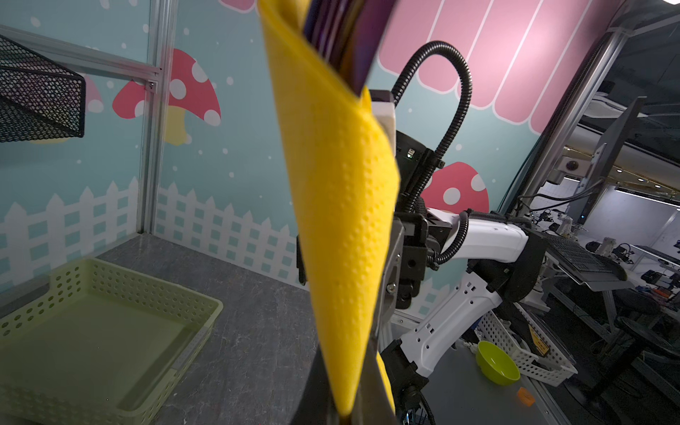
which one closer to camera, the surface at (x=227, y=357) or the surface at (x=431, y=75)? The surface at (x=227, y=357)
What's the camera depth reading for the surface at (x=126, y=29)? ~52.9 centimeters
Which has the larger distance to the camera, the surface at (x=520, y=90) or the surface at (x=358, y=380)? The surface at (x=520, y=90)
